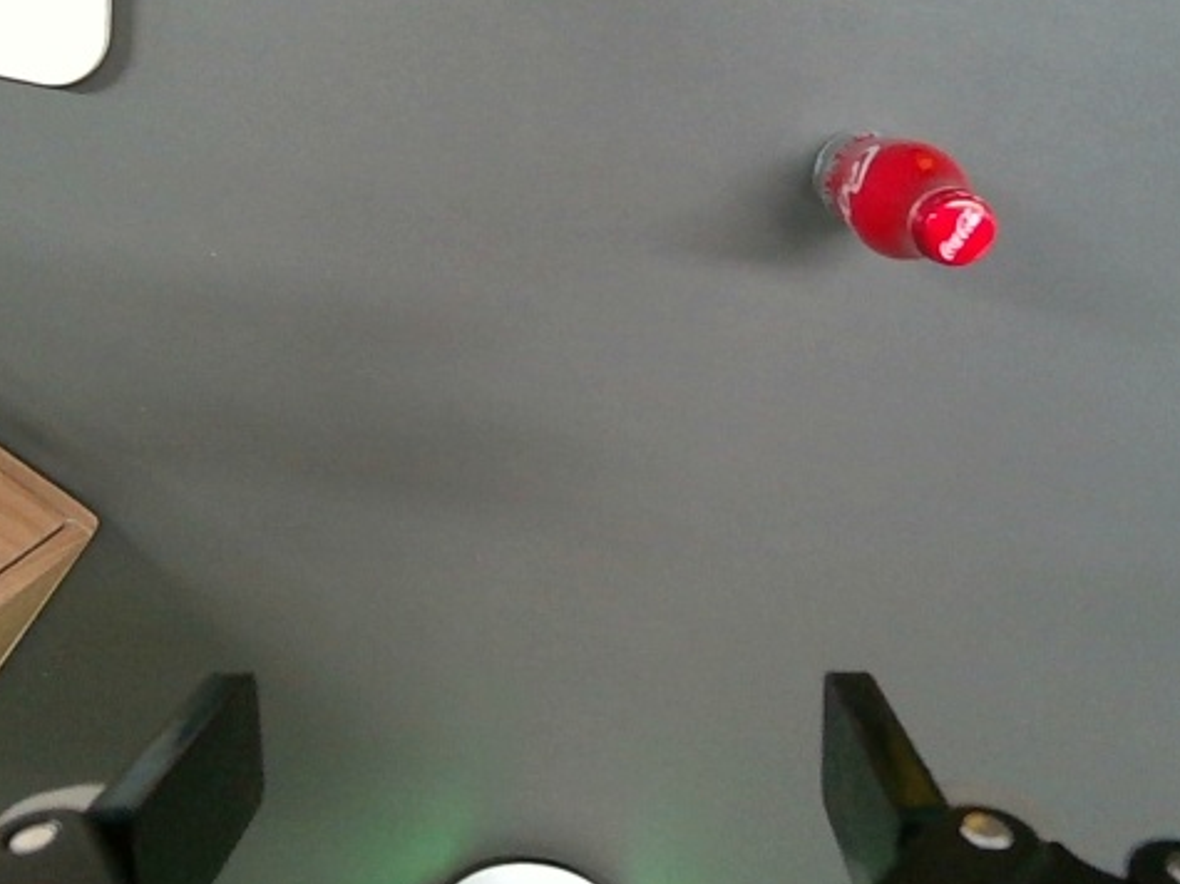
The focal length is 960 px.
The red cap width?
3 centimeters
What's the distance from my viewpoint to the red cap?
35 centimeters
